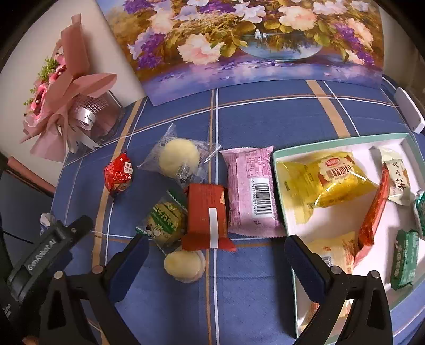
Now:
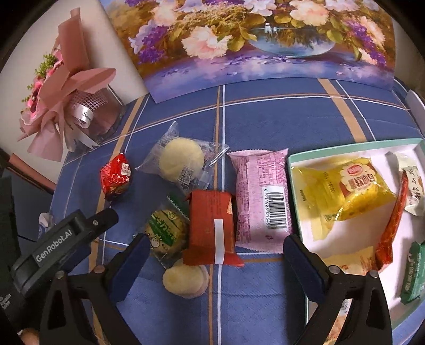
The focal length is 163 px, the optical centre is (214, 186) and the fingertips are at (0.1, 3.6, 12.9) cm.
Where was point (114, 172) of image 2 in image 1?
[117, 170]
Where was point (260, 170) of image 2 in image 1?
[248, 164]
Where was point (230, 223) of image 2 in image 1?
[223, 212]
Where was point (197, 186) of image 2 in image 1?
[194, 181]
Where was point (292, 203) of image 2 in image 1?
[277, 193]
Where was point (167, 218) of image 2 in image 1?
[167, 209]
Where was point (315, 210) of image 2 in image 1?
[298, 198]
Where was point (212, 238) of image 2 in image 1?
[208, 225]
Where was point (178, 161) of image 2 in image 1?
[176, 159]
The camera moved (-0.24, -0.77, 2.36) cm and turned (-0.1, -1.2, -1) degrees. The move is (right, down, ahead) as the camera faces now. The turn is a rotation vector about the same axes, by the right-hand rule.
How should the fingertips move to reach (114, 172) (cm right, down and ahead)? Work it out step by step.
Match in image 1: (117, 170)
Lens distortion: too large to triangulate
Estimated depth ≈ 20.9 cm
Right of the camera ≈ -15.0 cm
Down from the camera ≈ -2.1 cm
From the fingertips = (right, down, depth) − fingertips = (-15.0, -2.1, 20.9) − (0.1, 3.6, 12.9) = (-15.1, -5.7, 8.0) cm
Is that point where the fingertips would close? no
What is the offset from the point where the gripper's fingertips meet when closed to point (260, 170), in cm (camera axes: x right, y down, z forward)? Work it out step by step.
Match in image 1: (248, 164)
Lens distortion: small
Corrected for the turn = (248, 164) rotated by (0.1, 1.2, 1) degrees = (252, 164)
Disparity in x = 252 − 260 = -8 px, too small to triangulate
Estimated depth ≈ 14.5 cm
Right of the camera = (x − centre x) × depth ÷ focal length = (260 − 214) × 14.5 ÷ 163 = 4.1 cm
Down from the camera = (y − centre y) × depth ÷ focal length = (170 − 186) × 14.5 ÷ 163 = -1.4 cm
From the fingertips = (right, down, depth) − fingertips = (4.1, -1.4, 14.5) − (0.1, 3.6, 12.9) = (4.0, -5.0, 1.6) cm
Is that point where the fingertips would close? no
